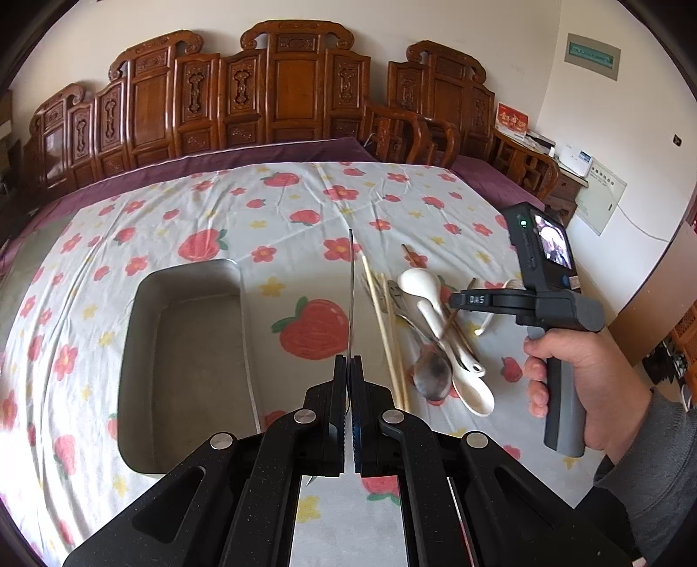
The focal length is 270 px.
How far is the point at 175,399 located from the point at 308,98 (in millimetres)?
1237

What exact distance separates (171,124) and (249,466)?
135.3cm

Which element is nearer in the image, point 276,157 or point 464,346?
point 464,346

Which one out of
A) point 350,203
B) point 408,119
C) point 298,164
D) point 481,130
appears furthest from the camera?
point 481,130

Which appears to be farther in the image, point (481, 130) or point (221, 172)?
point (481, 130)

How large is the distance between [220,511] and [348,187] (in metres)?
0.541

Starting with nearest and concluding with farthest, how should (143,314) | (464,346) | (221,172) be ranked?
(143,314), (464,346), (221,172)

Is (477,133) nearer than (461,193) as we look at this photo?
No

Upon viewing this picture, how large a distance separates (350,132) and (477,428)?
1.264 meters

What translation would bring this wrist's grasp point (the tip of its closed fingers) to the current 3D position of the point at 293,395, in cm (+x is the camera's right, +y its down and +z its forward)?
(-4.9, 5.4, 9.5)

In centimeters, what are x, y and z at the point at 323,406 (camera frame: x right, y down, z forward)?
(-0.8, 3.7, 8.6)

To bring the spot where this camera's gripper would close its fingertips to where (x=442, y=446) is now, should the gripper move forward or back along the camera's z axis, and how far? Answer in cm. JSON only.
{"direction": "back", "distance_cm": 6.0}

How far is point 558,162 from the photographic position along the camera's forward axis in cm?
114.7

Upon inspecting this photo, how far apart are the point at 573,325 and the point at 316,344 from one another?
0.229 metres

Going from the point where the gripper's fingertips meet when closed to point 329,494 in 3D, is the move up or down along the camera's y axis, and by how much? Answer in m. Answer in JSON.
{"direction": "down", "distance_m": 0.121}

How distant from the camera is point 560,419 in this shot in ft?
0.478

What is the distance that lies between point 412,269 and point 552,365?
20.4 cm

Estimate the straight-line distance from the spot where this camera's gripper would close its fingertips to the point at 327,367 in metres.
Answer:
0.124

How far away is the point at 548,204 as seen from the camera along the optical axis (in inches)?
44.91

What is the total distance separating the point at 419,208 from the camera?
48.6 centimetres

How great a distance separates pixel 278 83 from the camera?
0.873 m

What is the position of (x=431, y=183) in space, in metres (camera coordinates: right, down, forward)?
(0.201, -0.274, 0.588)

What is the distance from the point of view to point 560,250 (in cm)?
17.7

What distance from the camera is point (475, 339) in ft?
0.951

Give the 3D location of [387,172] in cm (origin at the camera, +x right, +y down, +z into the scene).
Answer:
(9.5, -30.0, 59.5)

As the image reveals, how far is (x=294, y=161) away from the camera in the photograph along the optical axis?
0.860 meters

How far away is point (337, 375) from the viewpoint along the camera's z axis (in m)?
0.104
